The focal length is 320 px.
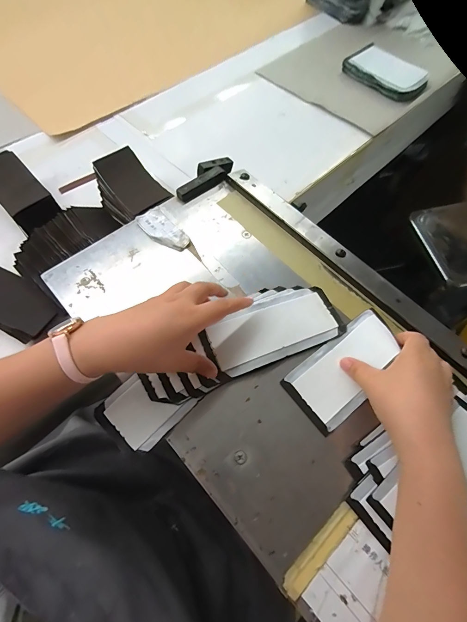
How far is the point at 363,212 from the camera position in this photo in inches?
46.75

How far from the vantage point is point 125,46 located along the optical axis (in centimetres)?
101.7

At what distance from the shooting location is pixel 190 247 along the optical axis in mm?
419

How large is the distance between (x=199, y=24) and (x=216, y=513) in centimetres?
150.1

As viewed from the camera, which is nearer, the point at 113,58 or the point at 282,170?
the point at 282,170

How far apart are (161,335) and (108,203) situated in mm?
426

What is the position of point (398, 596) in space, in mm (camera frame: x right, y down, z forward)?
(121, 208, 232)

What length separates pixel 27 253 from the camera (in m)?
0.525

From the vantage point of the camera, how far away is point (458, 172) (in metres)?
1.141

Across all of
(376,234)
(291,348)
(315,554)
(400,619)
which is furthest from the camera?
(376,234)

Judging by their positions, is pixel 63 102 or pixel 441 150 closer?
pixel 63 102

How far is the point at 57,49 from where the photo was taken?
83.6cm

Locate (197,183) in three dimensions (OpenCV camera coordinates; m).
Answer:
(-0.052, -0.184, 0.459)

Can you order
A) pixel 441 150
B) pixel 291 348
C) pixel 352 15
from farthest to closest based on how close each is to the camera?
pixel 441 150
pixel 352 15
pixel 291 348

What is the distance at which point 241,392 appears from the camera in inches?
13.27

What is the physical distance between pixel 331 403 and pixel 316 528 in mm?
114

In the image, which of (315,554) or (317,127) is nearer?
(315,554)

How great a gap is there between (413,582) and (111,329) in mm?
294

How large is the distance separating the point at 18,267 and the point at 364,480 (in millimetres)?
584

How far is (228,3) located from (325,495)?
1.490 meters

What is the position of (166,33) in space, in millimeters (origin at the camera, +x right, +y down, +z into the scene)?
(-235, -975, 1116)

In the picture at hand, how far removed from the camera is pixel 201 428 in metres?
0.320

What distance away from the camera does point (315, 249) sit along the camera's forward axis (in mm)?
423
